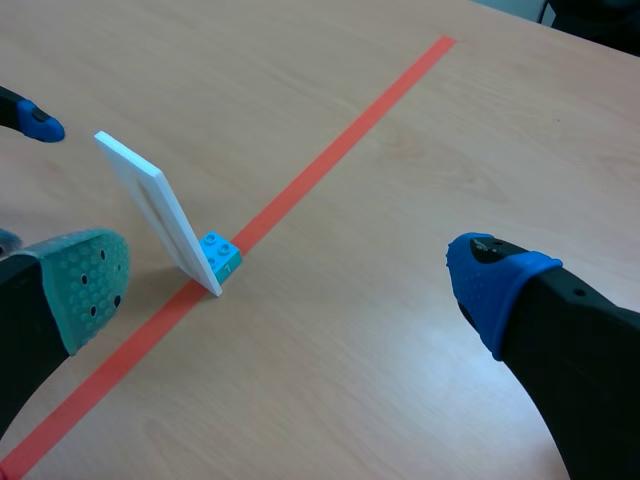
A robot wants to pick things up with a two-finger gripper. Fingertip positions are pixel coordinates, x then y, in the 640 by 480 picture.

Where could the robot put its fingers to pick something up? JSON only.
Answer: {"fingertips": [[125, 202], [166, 170]]}

